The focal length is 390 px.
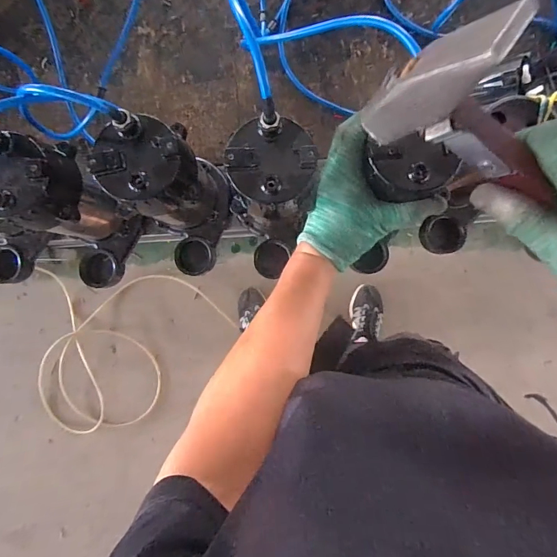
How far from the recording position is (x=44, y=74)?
587 millimetres

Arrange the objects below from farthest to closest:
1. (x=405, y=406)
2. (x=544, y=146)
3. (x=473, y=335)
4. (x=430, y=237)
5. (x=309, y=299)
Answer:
(x=473, y=335)
(x=430, y=237)
(x=309, y=299)
(x=405, y=406)
(x=544, y=146)

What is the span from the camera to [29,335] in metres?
1.51

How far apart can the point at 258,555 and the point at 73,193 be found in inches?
14.62

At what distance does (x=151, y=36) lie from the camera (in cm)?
57.7

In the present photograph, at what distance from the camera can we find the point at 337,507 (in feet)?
0.69

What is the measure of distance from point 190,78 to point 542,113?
47.5 cm

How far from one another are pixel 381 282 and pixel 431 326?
0.24 metres

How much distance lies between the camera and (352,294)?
4.773 feet

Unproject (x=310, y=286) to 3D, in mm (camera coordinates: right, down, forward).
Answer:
(31, 6, 385)

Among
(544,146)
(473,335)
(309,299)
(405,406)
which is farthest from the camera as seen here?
(473,335)

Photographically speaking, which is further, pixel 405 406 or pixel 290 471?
pixel 405 406

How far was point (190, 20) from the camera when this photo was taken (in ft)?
1.90

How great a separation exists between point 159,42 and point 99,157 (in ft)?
1.18

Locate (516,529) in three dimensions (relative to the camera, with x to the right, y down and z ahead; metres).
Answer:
(0.118, 0.123, 0.215)

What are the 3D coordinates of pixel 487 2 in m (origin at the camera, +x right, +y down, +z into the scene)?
(0.343, -0.453, 0.601)

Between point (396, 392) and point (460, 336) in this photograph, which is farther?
point (460, 336)

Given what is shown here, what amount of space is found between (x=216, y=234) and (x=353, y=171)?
0.852 feet

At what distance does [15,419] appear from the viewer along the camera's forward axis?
1.59m

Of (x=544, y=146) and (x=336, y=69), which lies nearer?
(x=544, y=146)

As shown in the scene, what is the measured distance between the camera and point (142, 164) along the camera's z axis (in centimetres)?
35.5

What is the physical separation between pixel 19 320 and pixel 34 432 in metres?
0.53

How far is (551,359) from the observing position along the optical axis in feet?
4.72
